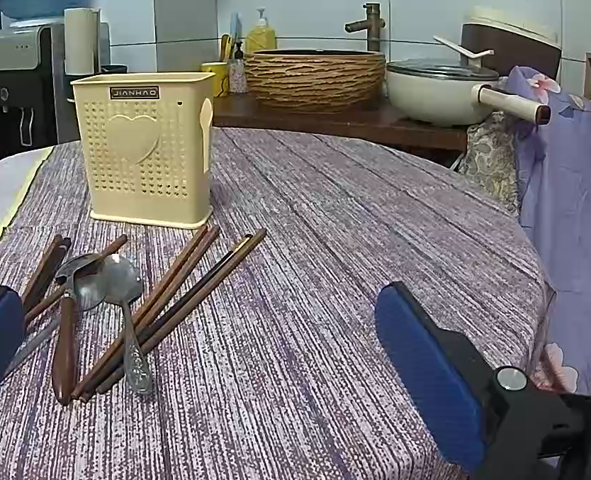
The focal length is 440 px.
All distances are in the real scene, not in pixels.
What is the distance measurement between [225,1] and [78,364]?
1388 mm

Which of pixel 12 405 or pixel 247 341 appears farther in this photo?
pixel 247 341

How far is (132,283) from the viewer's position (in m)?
0.325

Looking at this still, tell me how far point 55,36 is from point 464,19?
46.60 inches

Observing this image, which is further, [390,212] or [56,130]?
[56,130]

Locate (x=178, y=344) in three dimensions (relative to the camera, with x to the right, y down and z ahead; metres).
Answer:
(-0.076, 0.073, 0.283)

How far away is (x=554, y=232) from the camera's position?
760mm

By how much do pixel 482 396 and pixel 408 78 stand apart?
3.002 ft

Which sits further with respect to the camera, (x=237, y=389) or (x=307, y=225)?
(x=307, y=225)

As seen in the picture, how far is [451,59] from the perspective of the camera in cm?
123.1

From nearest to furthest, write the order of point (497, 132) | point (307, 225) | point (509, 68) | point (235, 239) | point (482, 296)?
1. point (482, 296)
2. point (235, 239)
3. point (307, 225)
4. point (497, 132)
5. point (509, 68)

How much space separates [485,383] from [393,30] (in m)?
1.363

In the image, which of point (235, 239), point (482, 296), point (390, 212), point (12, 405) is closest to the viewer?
point (12, 405)

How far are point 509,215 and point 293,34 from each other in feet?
3.515

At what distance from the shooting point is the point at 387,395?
25.2 centimetres

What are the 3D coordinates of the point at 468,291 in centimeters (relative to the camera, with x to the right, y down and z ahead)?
(15.1, 4.8, 35.6)

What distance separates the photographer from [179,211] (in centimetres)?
43.9

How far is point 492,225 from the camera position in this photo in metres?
0.475

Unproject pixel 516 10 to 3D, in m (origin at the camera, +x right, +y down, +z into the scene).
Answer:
(0.742, -0.657, 1.108)

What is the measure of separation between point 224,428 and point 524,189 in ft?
2.664

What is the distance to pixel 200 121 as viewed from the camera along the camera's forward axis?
398 mm

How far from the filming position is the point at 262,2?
4.219ft

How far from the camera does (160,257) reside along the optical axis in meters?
0.385
